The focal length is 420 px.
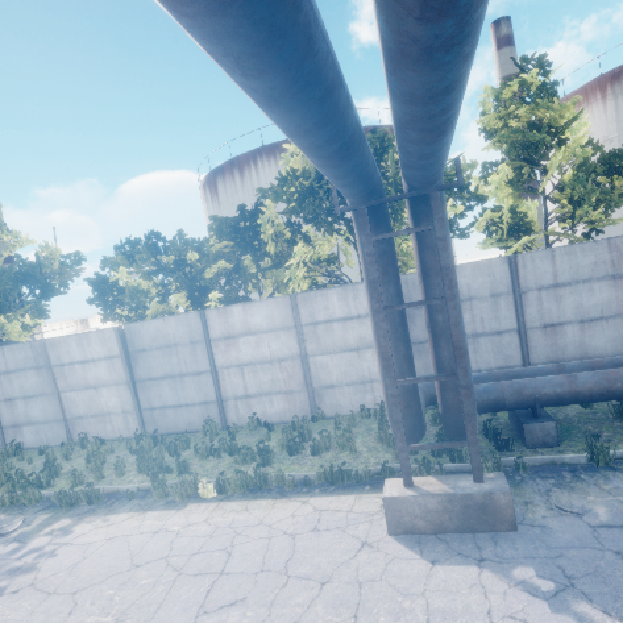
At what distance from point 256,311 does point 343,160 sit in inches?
350

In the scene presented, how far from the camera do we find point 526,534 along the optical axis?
558 cm

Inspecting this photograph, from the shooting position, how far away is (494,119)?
16736mm

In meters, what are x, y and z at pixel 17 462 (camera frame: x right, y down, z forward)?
(-9.37, 4.85, 13.48)

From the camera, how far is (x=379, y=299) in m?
6.07

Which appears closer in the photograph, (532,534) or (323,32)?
(323,32)

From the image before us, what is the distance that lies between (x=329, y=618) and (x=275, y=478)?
379cm

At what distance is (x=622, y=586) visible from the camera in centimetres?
444

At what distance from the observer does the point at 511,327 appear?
418 inches

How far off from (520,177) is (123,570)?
1656 cm

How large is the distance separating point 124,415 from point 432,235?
11765 millimetres

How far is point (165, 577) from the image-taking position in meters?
6.09

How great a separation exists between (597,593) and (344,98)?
5.52 m

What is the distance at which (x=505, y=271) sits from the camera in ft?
34.5

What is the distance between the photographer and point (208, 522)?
7471 mm

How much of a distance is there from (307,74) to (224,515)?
7452 millimetres

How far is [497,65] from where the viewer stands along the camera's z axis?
64135 millimetres

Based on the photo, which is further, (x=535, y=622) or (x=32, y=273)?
(x=32, y=273)

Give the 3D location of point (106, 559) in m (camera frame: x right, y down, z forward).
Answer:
(-3.37, 4.07, 6.88)

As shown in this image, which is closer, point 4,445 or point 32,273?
point 4,445

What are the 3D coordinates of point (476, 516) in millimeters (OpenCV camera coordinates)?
(2285, 2857, 5755)

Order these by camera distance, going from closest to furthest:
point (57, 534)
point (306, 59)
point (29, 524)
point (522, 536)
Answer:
point (306, 59)
point (522, 536)
point (57, 534)
point (29, 524)

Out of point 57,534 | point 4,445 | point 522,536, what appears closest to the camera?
point 522,536
